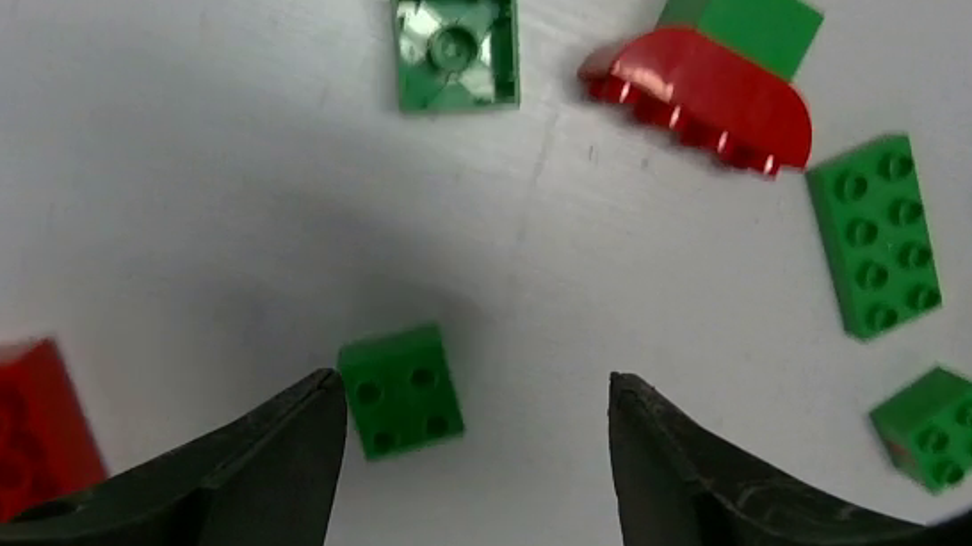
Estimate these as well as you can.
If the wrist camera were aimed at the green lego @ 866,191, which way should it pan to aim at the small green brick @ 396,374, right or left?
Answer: Left.
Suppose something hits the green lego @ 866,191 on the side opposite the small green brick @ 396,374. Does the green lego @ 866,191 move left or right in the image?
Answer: Left.
